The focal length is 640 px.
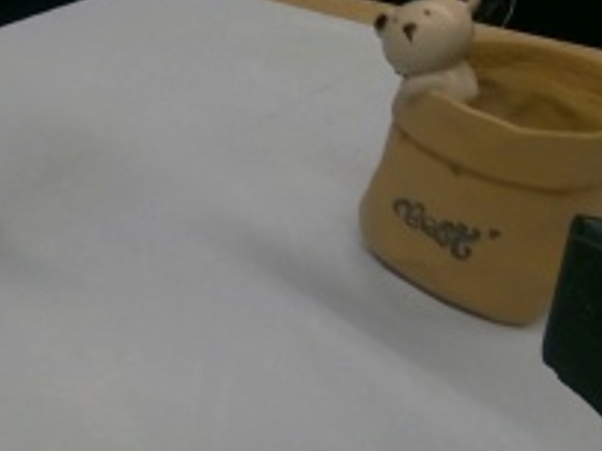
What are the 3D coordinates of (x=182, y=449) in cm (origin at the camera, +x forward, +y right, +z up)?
(19.1, -3.6, -6.8)

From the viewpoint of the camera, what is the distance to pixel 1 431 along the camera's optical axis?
188 mm

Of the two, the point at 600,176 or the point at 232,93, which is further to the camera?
the point at 232,93

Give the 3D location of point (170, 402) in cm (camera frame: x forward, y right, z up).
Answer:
(20.4, -4.2, -5.7)

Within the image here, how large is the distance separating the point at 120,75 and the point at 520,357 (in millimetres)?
291

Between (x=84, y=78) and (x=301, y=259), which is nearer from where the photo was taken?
(x=301, y=259)

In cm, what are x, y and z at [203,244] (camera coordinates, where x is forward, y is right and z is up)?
(26.9, -4.2, -0.8)

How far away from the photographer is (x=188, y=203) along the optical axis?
0.292 metres

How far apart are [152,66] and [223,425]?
0.930 ft

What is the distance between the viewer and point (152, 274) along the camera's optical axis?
9.93 inches

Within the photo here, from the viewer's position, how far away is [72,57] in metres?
0.421

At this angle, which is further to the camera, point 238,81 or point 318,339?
point 238,81

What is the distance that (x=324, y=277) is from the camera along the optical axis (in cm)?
25.7

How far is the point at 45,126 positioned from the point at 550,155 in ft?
0.858

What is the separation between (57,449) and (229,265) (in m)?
0.101

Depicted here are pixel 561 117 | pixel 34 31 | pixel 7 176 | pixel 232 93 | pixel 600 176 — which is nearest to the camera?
pixel 600 176

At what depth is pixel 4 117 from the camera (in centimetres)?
35.1

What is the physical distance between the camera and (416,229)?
237mm

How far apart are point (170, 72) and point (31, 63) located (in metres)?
0.101

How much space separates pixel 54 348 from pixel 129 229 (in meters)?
0.072

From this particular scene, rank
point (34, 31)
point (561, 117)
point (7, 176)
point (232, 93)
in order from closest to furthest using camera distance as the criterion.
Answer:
point (561, 117) < point (7, 176) < point (232, 93) < point (34, 31)

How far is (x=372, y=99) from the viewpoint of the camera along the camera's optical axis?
1.253 feet

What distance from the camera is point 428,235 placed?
23.5 cm
